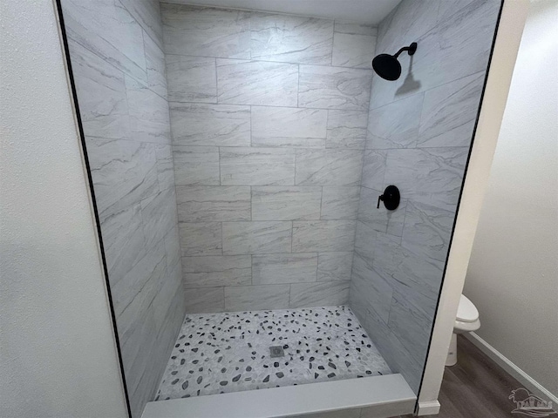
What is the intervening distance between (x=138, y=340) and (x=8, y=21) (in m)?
1.24

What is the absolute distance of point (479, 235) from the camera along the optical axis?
1809mm

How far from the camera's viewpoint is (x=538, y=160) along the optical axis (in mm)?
1441

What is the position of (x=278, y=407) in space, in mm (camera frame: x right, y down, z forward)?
(-2, 1107, 1217)

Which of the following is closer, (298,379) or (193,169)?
(298,379)

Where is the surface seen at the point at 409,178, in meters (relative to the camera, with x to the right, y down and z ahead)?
(0.80, -0.19, 1.33)

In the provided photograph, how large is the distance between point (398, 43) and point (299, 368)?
2300 millimetres

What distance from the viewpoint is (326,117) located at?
1737 millimetres

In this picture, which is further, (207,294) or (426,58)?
(207,294)

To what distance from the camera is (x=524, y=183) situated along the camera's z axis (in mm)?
1521

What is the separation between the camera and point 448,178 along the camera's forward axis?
1.07m

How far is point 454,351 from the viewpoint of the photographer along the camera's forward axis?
164 cm

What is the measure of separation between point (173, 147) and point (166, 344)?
1.41 m

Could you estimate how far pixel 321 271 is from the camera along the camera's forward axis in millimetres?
2055

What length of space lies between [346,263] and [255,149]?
134 centimetres

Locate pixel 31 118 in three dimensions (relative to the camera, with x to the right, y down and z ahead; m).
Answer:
(-0.63, -0.23, 0.56)

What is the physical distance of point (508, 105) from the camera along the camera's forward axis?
1605mm

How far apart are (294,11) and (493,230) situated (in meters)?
2.22

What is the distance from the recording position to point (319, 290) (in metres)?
2.10

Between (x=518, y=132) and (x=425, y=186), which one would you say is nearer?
(x=425, y=186)

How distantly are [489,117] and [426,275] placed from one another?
81 centimetres
